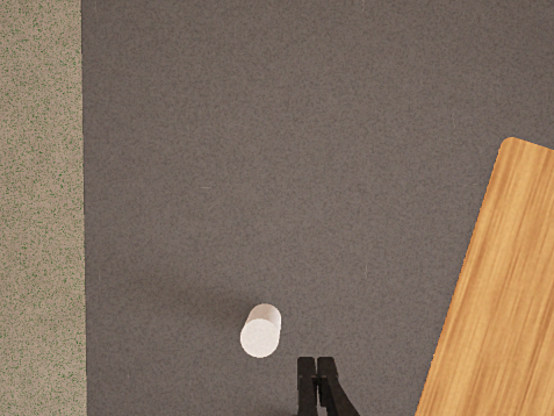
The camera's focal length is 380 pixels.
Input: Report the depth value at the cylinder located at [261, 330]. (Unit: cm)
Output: Approx. 26.9 cm
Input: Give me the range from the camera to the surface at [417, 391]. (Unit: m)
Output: Approx. 0.310 m
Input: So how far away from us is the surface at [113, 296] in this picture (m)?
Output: Approx. 0.324 m
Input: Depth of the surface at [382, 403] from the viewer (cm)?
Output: Approx. 31.1 cm
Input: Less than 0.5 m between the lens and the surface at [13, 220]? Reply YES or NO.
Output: NO
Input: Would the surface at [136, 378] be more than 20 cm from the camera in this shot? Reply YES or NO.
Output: YES
